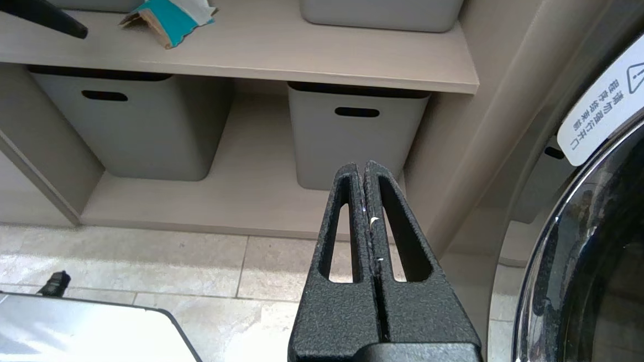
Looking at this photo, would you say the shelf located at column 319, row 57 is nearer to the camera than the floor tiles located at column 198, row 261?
yes

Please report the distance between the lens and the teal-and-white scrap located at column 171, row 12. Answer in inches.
20.7

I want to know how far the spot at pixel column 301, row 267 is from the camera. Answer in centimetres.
80.8

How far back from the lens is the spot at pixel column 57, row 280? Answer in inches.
21.0

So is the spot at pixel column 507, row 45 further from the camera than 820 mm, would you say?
no

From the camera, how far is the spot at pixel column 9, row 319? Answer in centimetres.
46.7

